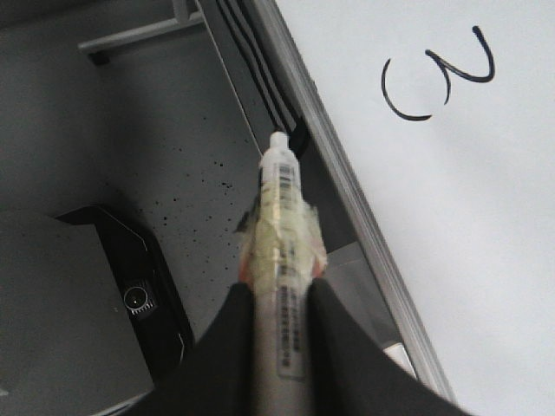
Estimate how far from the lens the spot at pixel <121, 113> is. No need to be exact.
approx. 123 cm
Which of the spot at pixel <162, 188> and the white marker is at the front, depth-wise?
the white marker
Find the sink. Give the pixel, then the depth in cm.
not in this picture
